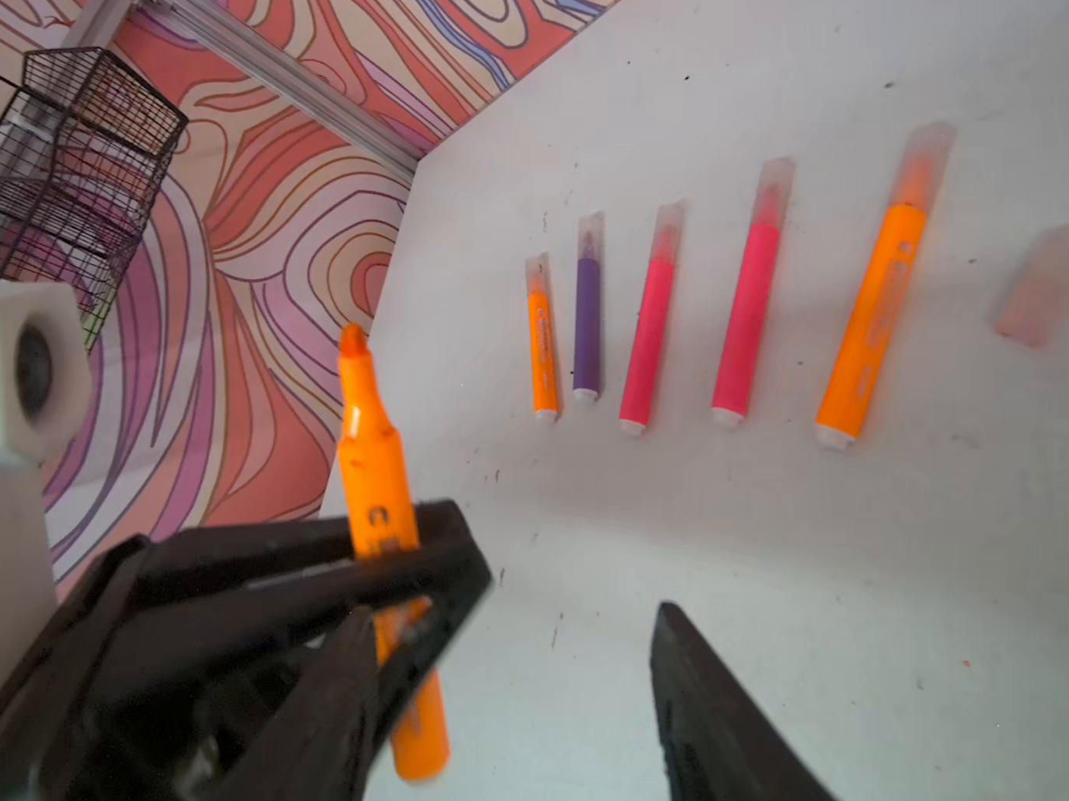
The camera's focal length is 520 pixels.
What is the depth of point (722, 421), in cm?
25.3
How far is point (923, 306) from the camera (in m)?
0.210
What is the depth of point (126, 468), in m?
0.536
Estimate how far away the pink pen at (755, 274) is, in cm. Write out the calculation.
Physical size ≈ 13.9 cm
Edges: (726, 425), (778, 159)
Apparent size = √((778 − 726)² + (425 − 159)²) = 271 px
Depth = focal length × physical size ÷ apparent size = 520 × 13.9 ÷ 271 = 26.7 cm
